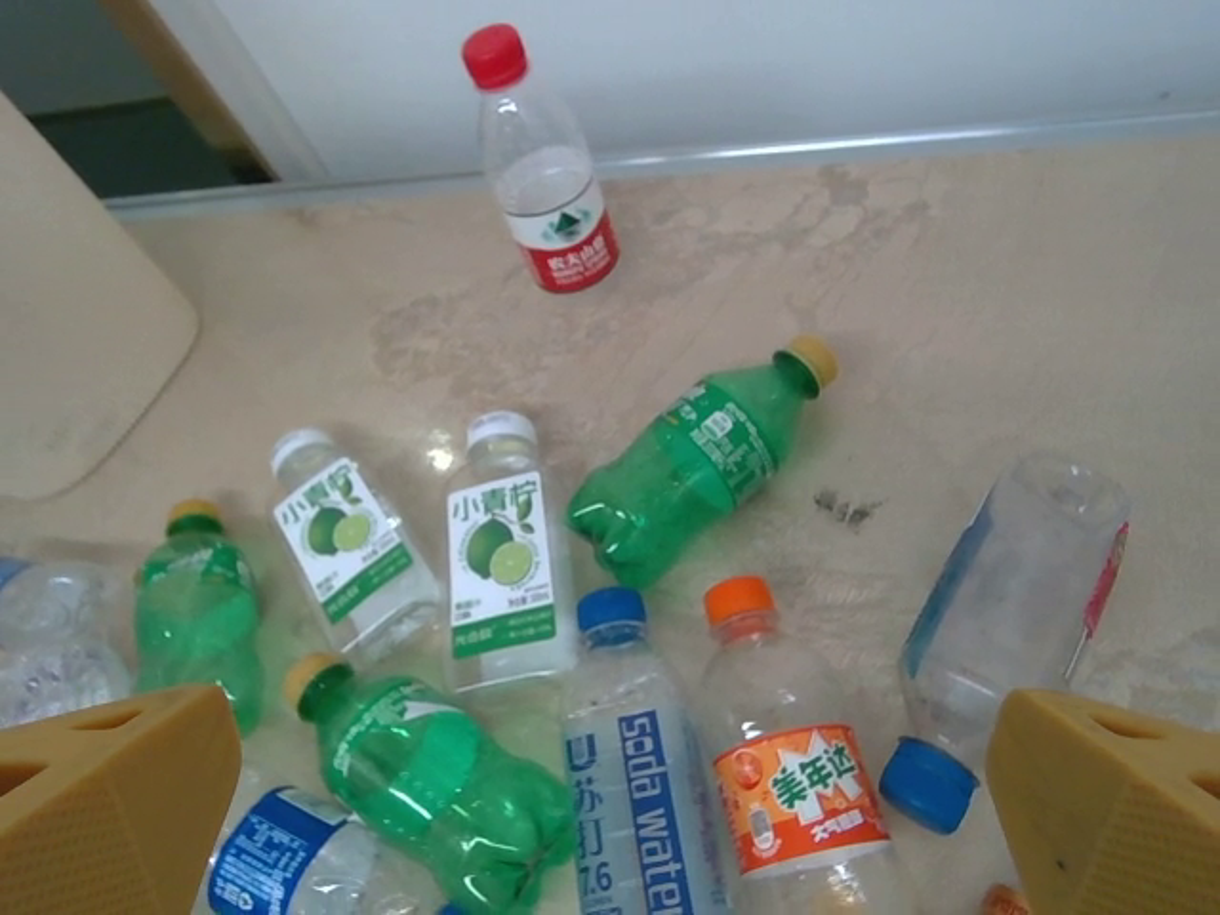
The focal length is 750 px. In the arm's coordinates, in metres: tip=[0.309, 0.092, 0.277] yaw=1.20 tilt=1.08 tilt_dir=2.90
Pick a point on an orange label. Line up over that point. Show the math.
Orange label: at (797, 799)
Spot straight below the gripper: (762, 879)
Error right in the image ≈ 0.015 m
Error up in the image ≈ 0.024 m
Image right, in the arm's axes = (cos(yaw), sin(yaw)) = (cos(1.20), sin(1.20)) = (0.362, 0.932)
Image up, in the arm's axes = (-sin(yaw), cos(yaw)) = (-0.932, 0.362)
Move = error right * image right + error up * image up = 0.015 * (0.362, 0.932) + 0.024 * (-0.932, 0.362) = (-0.017, 0.023) m
Goal = tip + move = (0.309, 0.092) + (-0.017, 0.023) = (0.292, 0.115) m
Length of the move = sqrt((-0.017)^2 + 0.023^2) = 0.029 m
Lined up already (within 0.02 m)? 0.029 >= 0.02, so no
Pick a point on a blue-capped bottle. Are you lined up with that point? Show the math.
Blue-capped bottle: at (650, 849)
Spot straight below the gripper: (762, 879)
Error right in the image ≈ -0.038 m
Error up in the image ≈ 0.010 m
Image right, in the arm's axes = (cos(yaw), sin(yaw)) = (cos(1.20), sin(1.20)) = (0.362, 0.932)
Image up, in the arm's axes = (-sin(yaw), cos(yaw)) = (-0.932, 0.362)
Move = error right * image right + error up * image up = -0.038 * (0.362, 0.932) + 0.010 * (-0.932, 0.362) = (-0.023, -0.032) m
Goal = tip + move = (0.309, 0.092) + (-0.023, -0.032) = (0.286, 0.060) m
Length of the move = sqrt((-0.023)^2 + (-0.032)^2) = 0.039 m
Lined up (within 0.02 m)? 0.039 >= 0.02, so no
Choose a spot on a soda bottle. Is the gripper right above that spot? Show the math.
Soda bottle: at (1015, 605)
Spot straight below the gripper: (762, 879)
Error right in the image ≈ 0.107 m
Error up in the image ≈ 0.091 m
Image right, in the arm's axes = (cos(yaw), sin(yaw)) = (cos(1.20), sin(1.20)) = (0.362, 0.932)
Image up, in the arm's axes = (-sin(yaw), cos(yaw)) = (-0.932, 0.362)
Move = error right * image right + error up * image up = 0.107 * (0.362, 0.932) + 0.091 * (-0.932, 0.362) = (-0.046, 0.133) m
Goal = tip + move = (0.309, 0.092) + (-0.046, 0.133) = (0.263, 0.225) m
Length of the move = sqrt((-0.046)^2 + 0.133^2) = 0.141 m
Lined up (within 0.02 m)? 0.141 >= 0.02, so no
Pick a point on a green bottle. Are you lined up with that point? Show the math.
Green bottle: at (706, 456)
Spot straight below the gripper: (762, 879)
Error right in the image ≈ -0.006 m
Error up in the image ≈ 0.175 m
Image right, in the arm's axes = (cos(yaw), sin(yaw)) = (cos(1.20), sin(1.20)) = (0.362, 0.932)
Image up, in the arm's axes = (-sin(yaw), cos(yaw)) = (-0.932, 0.362)
Move = error right * image right + error up * image up = -0.006 * (0.362, 0.932) + 0.175 * (-0.932, 0.362) = (-0.165, 0.058) m
Goal = tip + move = (0.309, 0.092) + (-0.165, 0.058) = (0.144, 0.150) m
Length of the move = sqrt((-0.165)^2 + 0.058^2) = 0.175 m
Lined up (within 0.02 m)? 0.175 >= 0.02, so no
